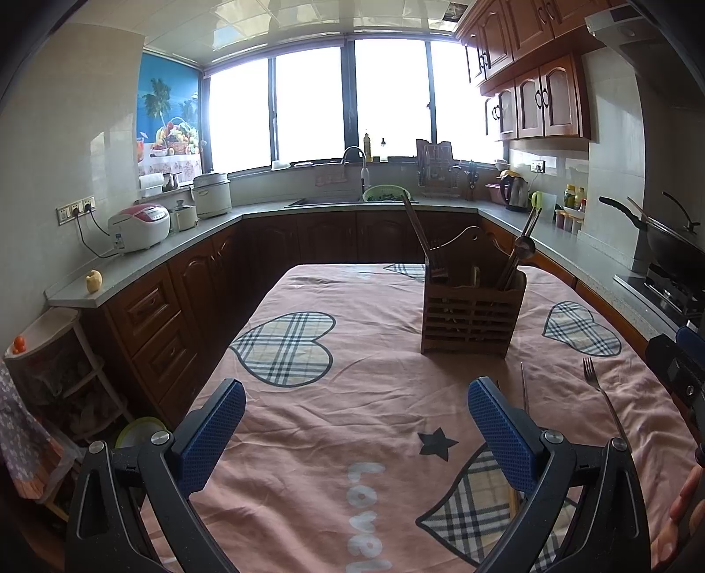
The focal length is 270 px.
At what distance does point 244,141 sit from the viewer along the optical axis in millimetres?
1876

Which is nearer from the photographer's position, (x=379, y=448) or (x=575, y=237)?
(x=379, y=448)

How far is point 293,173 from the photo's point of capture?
1.879 m

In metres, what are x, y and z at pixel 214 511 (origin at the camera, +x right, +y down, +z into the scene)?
(-0.147, 0.228, 0.201)

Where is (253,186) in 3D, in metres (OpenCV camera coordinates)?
(-0.766, -0.861, 1.936)

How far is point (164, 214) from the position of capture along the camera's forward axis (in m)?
0.992

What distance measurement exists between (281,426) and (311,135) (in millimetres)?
2080

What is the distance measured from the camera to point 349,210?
1.528 meters

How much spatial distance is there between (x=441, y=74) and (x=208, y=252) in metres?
2.087

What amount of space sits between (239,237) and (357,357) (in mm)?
1327

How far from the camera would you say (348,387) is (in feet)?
1.229

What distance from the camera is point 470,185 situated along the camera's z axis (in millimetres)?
1739

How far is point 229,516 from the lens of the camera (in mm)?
199

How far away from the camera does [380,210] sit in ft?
5.020

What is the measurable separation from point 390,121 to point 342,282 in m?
1.691

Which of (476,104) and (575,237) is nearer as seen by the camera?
(575,237)

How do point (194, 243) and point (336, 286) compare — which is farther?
point (194, 243)
